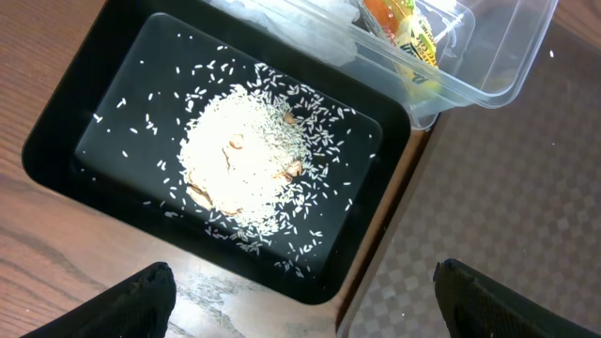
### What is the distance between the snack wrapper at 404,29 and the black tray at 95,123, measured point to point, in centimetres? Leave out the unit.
29.9

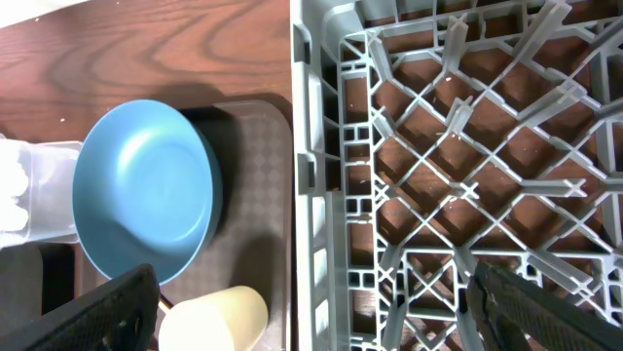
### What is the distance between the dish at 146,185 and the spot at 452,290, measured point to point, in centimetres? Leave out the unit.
35.7

